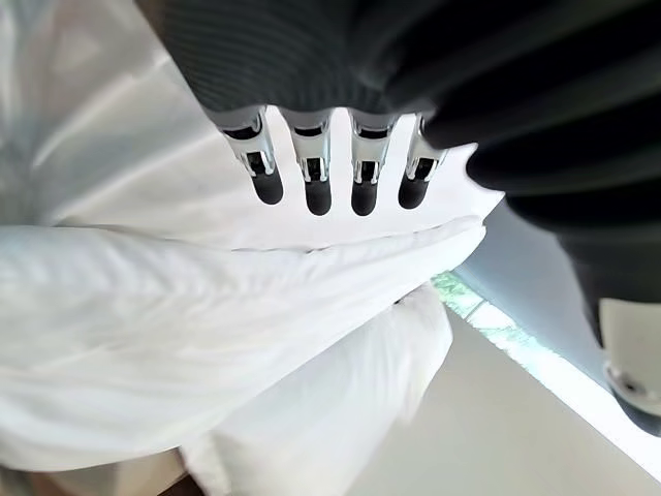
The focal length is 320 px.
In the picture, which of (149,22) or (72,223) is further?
(72,223)

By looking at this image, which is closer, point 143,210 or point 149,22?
point 149,22

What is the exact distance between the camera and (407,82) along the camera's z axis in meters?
0.063

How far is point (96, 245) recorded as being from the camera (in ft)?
0.708

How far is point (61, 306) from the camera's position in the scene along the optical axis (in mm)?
220

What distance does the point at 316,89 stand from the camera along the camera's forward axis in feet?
0.249

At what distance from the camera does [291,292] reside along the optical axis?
376 mm

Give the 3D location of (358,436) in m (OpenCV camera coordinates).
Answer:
(0.044, 0.348, 0.662)

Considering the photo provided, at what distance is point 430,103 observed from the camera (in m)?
0.067

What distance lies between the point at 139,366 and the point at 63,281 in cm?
11.5

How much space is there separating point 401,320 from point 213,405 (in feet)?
1.968

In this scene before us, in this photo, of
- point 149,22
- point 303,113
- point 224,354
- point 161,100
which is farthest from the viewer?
point 224,354

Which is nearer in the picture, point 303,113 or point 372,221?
point 303,113

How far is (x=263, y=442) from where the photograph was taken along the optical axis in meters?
0.490

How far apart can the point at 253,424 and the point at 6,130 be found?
16.79 inches

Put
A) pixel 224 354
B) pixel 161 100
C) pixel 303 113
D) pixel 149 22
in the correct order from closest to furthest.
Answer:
pixel 149 22 < pixel 303 113 < pixel 161 100 < pixel 224 354

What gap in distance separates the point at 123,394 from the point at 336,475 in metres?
0.473

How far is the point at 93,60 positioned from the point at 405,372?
0.851 metres

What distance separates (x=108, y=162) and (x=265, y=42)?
0.597 ft

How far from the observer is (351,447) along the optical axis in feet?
2.119

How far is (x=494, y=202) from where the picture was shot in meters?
0.923

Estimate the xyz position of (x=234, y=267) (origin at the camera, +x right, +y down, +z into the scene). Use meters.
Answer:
(-0.093, 0.001, 0.291)

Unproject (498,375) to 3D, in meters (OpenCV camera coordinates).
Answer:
(0.582, 0.396, 1.173)
